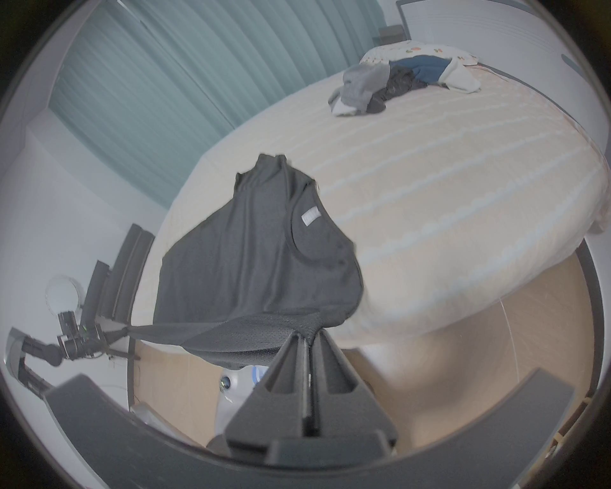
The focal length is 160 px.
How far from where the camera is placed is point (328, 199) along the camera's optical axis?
0.934ft

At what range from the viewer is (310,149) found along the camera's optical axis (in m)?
0.393

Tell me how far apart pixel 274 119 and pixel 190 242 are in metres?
0.726

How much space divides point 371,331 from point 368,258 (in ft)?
0.302

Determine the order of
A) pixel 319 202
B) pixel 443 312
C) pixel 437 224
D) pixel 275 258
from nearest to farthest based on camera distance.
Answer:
pixel 443 312 < pixel 437 224 < pixel 275 258 < pixel 319 202

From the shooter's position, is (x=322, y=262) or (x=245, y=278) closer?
(x=322, y=262)

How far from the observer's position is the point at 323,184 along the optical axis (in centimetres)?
30.8

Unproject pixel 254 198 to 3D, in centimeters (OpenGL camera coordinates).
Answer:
(-12.6, 11.2, -38.9)

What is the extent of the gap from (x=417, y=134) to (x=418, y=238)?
0.817 ft

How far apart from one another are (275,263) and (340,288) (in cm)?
10.9

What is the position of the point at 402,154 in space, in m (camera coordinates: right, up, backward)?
(0.181, 0.167, -0.256)

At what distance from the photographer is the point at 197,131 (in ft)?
4.165

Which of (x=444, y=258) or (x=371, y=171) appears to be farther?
(x=371, y=171)

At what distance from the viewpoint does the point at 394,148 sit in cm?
27.0

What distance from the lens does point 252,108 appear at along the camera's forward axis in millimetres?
1202

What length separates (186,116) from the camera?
1.119 meters

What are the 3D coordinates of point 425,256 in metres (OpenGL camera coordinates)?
(0.145, -0.014, -0.172)

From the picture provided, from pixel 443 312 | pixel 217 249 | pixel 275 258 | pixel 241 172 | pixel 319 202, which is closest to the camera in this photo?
pixel 443 312

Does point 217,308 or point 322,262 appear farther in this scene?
point 217,308

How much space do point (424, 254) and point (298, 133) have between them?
1.683ft

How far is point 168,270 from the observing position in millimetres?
457

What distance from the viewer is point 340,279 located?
7.80 inches

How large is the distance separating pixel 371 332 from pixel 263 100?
1.763 metres
